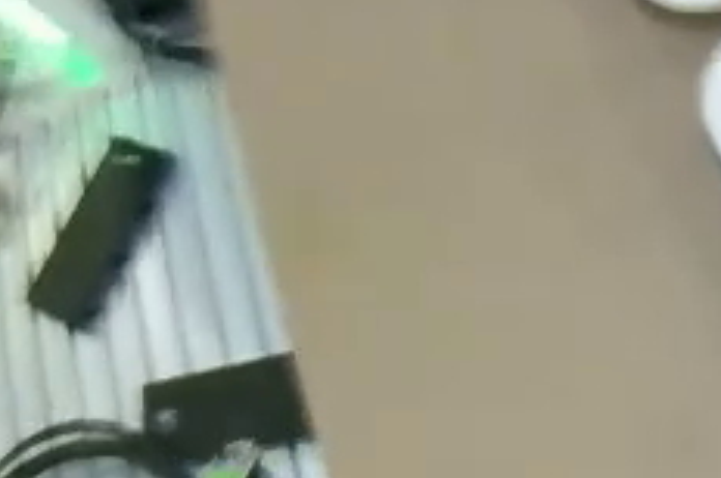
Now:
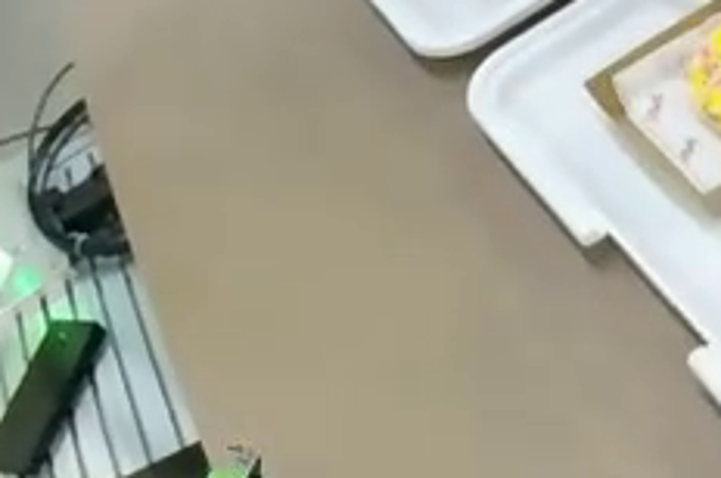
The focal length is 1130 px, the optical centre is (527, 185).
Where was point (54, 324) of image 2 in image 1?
[118, 139]
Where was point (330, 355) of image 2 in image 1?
[496, 406]
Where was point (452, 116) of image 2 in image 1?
[674, 99]
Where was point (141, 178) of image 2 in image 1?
[255, 47]
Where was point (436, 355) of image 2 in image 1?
[626, 447]
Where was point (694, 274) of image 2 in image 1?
out of view
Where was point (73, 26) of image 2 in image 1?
out of view
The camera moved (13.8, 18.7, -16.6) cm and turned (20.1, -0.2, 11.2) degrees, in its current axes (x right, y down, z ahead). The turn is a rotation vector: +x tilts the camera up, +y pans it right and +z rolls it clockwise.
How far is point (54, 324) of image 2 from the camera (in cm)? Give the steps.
Match in image 1: (118, 139)
Lens distortion: too large to triangulate
Depth by eye ≈ 94.3 cm
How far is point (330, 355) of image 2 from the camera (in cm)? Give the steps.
Match in image 1: (496, 406)
Lens distortion: small
Corrected for the turn = (496, 406) rotated by (-20.1, 0.2, -11.2) degrees = (588, 867)
Shift in y = 867 - 355 = 512 px
Pixels from centre = 867 - 185 = 682 px
Depth = (focal length · move down - pixels from centre · move ahead) / shift = (1130 · 18.7 - 682 · (-16.6)) / 512 = (21131 - (-11321.2)) / 512 = 32452.2 / 512 = 63.4 cm
